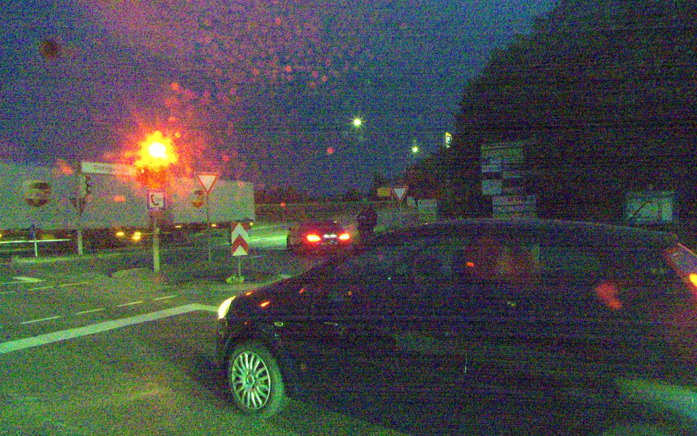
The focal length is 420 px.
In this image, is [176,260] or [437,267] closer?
[437,267]

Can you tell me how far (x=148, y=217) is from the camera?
24668mm

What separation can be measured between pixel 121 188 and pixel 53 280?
13655 millimetres

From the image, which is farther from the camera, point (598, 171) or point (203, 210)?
point (203, 210)

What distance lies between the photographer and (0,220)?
1882 cm

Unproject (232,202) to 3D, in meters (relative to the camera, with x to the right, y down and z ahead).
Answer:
(-8.30, -1.08, 30.48)

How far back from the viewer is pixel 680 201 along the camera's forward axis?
703 inches

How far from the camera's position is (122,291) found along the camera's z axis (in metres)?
9.16

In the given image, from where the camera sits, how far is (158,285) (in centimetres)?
982

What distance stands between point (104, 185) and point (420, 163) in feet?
131

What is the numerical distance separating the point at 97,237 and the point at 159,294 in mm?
16464

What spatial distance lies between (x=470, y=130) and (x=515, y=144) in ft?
10.3

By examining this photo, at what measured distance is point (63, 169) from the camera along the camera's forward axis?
68.6 ft

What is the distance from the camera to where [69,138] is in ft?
57.0

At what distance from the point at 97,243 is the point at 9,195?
443 centimetres

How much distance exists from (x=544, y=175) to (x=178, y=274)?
17.2 meters

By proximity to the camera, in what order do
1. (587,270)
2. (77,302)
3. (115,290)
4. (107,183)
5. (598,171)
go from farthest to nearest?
(107,183)
(598,171)
(115,290)
(77,302)
(587,270)

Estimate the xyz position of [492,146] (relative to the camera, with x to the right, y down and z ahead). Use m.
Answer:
(8.79, -4.17, 24.87)

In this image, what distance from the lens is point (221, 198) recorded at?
97.0ft

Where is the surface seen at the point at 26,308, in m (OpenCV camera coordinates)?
(-5.49, 1.48, 7.37)

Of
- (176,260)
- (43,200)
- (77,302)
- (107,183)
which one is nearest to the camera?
(77,302)

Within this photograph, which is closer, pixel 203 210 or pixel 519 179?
pixel 519 179

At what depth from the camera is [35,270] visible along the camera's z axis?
13.2 meters
